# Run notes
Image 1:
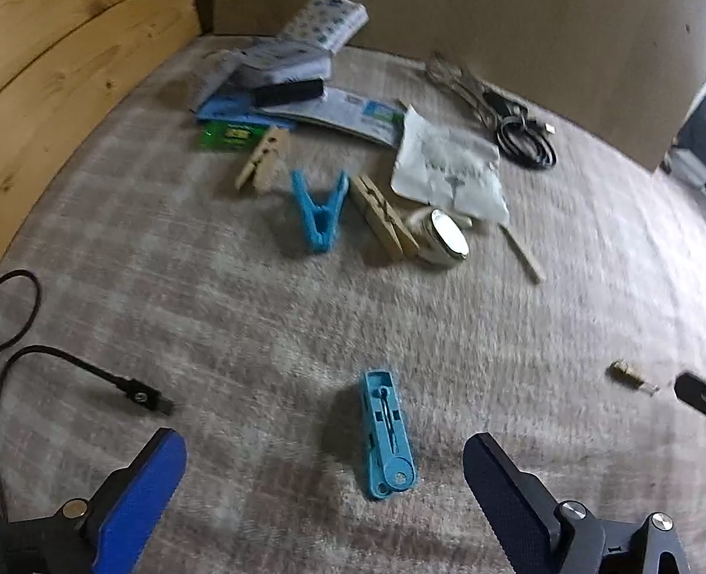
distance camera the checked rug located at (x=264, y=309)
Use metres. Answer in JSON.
{"answer_m": 0.168}

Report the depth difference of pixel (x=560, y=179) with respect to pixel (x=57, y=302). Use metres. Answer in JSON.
{"answer_m": 0.106}

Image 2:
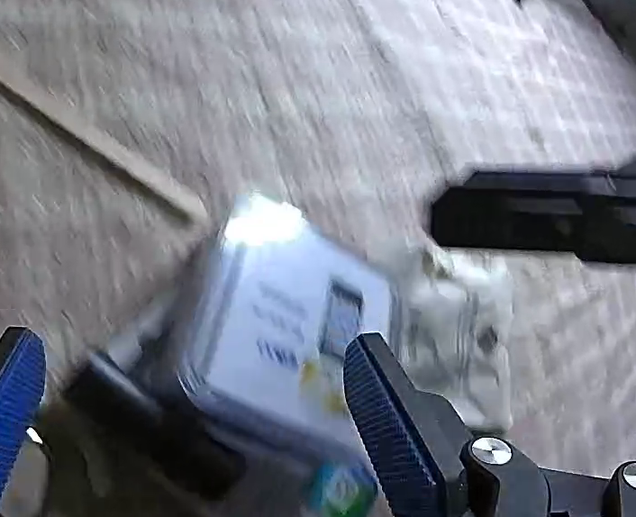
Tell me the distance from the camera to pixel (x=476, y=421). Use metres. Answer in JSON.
{"answer_m": 0.213}

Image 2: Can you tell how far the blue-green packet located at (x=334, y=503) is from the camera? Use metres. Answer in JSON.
{"answer_m": 0.164}

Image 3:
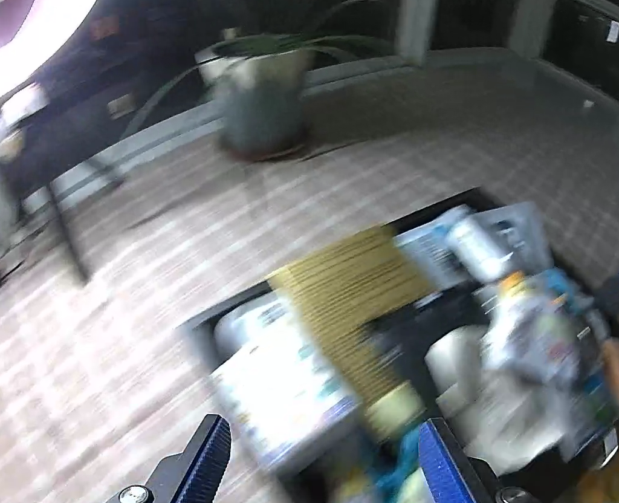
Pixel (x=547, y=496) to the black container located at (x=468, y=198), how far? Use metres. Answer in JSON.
{"answer_m": 0.288}

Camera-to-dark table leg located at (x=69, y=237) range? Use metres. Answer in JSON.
{"answer_m": 0.326}

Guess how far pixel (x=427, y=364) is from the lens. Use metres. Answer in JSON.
{"answer_m": 0.181}

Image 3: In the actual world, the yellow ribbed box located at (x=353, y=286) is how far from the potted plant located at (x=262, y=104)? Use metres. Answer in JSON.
{"answer_m": 0.278}

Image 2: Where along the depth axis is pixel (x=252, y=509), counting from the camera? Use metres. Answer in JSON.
{"answer_m": 0.148}

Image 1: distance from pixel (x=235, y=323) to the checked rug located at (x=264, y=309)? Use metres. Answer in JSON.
{"answer_m": 0.015}

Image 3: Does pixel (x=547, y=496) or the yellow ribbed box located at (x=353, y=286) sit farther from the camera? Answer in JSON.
{"answer": "yellow ribbed box located at (x=353, y=286)"}

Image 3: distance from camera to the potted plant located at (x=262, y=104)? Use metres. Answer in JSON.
{"answer_m": 0.413}

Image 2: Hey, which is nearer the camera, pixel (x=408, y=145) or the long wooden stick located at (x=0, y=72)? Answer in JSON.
{"answer": "long wooden stick located at (x=0, y=72)"}

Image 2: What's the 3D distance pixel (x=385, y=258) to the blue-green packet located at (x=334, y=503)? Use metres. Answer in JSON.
{"answer_m": 0.089}

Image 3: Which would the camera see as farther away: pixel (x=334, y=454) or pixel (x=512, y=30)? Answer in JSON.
{"answer": "pixel (x=512, y=30)"}

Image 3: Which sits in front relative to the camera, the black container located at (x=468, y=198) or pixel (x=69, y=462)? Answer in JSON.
{"answer": "pixel (x=69, y=462)"}

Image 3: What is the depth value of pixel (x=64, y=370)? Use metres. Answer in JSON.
{"answer_m": 0.268}

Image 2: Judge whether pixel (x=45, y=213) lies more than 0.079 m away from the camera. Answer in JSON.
{"answer": true}

